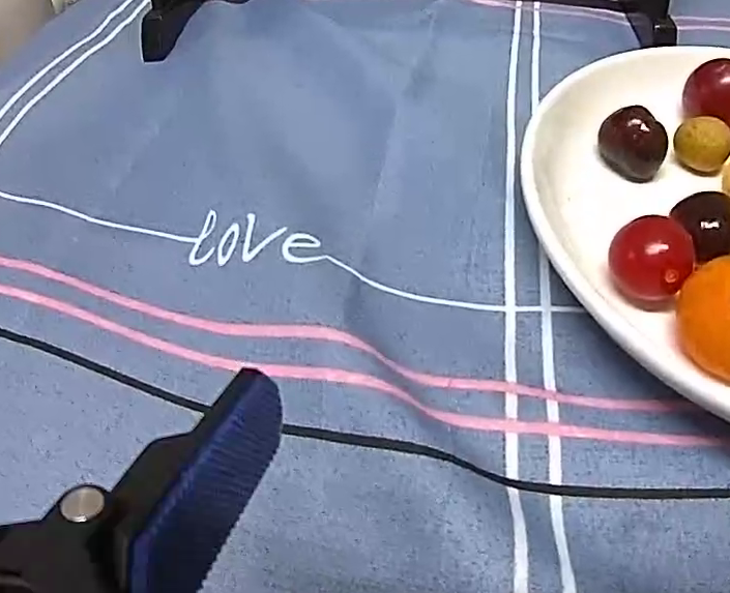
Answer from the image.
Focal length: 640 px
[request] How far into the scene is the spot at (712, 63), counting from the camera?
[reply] 26.4 cm
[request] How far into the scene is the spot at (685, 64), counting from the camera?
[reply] 28.9 cm
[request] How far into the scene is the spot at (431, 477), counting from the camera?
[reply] 18.3 cm
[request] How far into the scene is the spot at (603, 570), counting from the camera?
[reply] 16.3 cm
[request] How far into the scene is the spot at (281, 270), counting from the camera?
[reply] 24.0 cm
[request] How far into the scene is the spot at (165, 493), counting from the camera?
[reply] 8.4 cm
